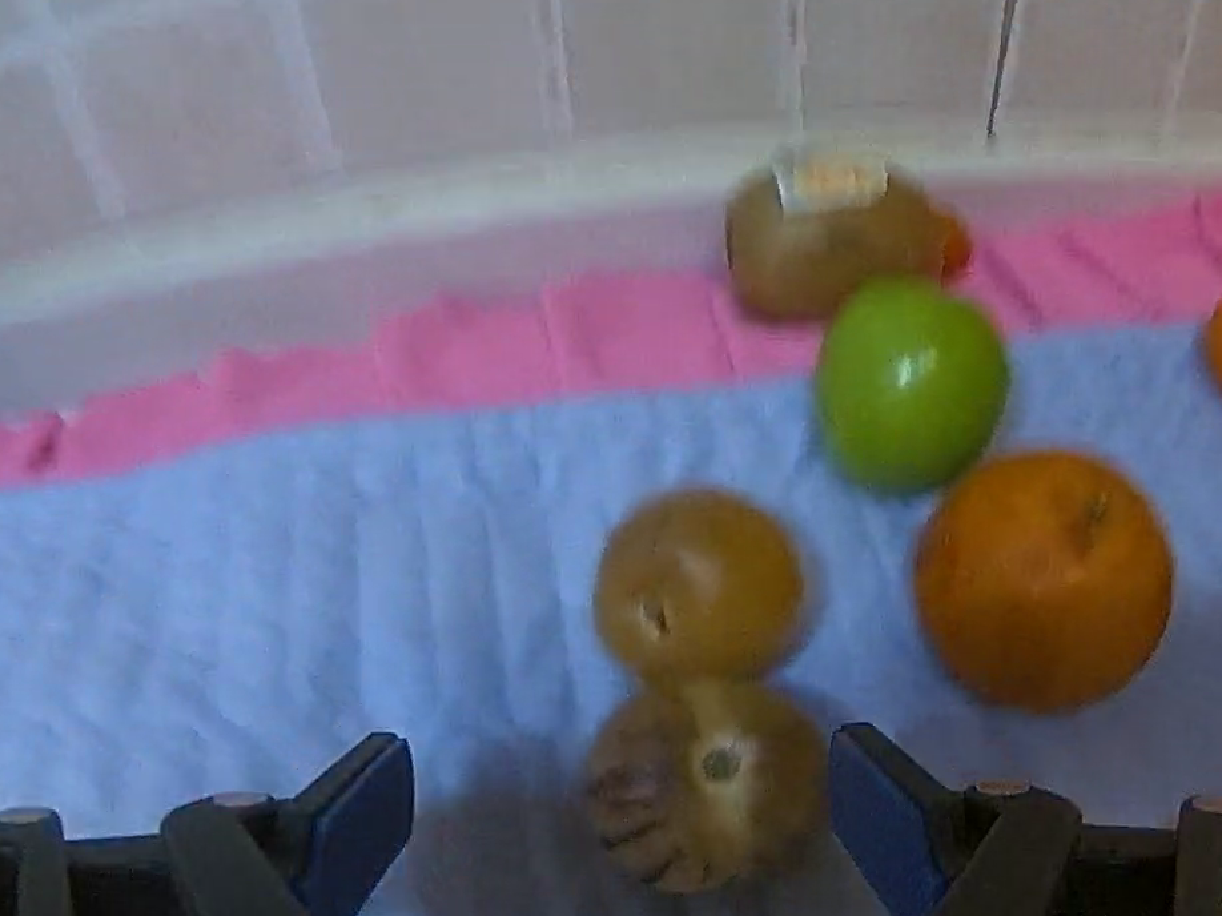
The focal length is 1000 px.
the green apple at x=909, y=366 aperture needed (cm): 4.7
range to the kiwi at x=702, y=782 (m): 0.169
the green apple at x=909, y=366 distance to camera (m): 0.222
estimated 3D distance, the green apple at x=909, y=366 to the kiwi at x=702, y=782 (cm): 11.0
